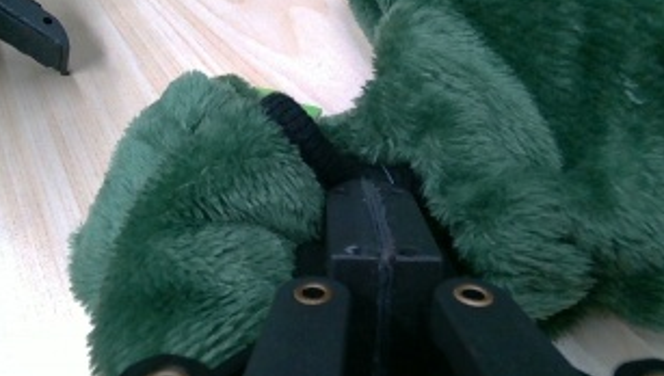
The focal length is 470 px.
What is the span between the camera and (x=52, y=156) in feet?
0.525

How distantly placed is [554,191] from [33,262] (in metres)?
0.144

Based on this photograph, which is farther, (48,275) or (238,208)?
(48,275)

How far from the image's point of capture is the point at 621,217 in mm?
92

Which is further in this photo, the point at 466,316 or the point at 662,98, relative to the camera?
the point at 662,98

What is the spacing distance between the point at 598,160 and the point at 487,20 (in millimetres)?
40

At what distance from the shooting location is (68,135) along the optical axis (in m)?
0.164

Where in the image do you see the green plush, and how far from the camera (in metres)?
(206, 217), 0.084 metres

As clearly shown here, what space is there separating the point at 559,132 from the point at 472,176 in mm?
24

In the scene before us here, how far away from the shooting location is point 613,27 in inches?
3.65

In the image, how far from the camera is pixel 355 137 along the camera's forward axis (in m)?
0.100

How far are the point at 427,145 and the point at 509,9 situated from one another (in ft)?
0.132

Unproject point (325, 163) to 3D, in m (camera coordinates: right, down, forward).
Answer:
(-0.001, -0.005, 0.094)

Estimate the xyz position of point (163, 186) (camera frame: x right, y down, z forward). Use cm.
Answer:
(-3.0, 0.0, 8.4)

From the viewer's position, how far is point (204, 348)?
7.0 cm

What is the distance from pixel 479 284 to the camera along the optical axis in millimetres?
71

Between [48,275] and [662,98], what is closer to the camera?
[662,98]

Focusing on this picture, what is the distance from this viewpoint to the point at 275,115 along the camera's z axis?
0.298ft
